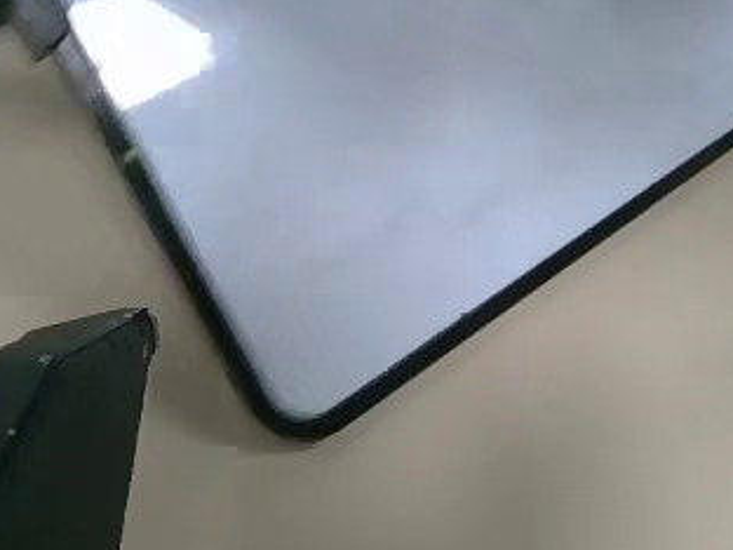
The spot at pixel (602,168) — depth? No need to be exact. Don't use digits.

two hundred twenty-two millimetres

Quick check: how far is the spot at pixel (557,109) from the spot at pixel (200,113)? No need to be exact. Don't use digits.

eighty-seven millimetres

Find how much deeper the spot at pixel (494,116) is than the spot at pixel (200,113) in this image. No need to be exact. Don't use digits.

thirty-three millimetres

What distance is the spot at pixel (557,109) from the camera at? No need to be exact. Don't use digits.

two hundred sixteen millimetres

